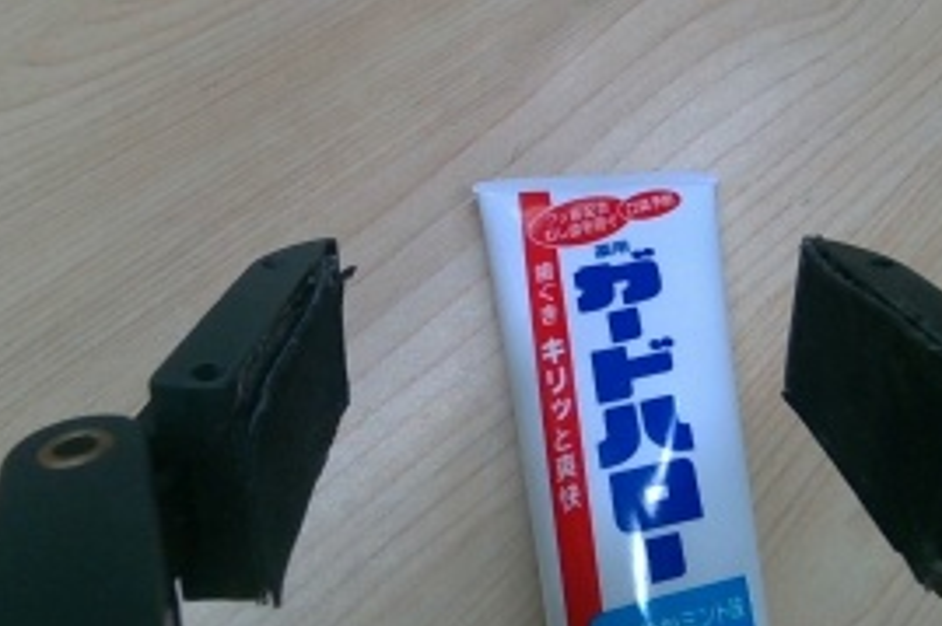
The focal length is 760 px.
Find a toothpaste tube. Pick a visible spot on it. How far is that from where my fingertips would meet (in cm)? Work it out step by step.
Where the fingertips would meet: pixel (555, 299), depth ≈ 11.4 cm
Toothpaste tube: pixel (607, 257), depth ≈ 17.5 cm
Forward = object depth - fingertip depth = 17.5 - 11.4 = 6.1 cm
Right of the fingertips ≈ 1.7 cm
Down from the fingertips ≈ -0.6 cm
Total distance = sqrt(forward^2 + right^2 + down^2) = sqrt(6.1^2 + 1.7^2 + (-0.6)^2) = 6.4 cm
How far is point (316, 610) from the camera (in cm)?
16.7
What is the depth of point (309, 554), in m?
0.171
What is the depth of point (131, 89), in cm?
21.0
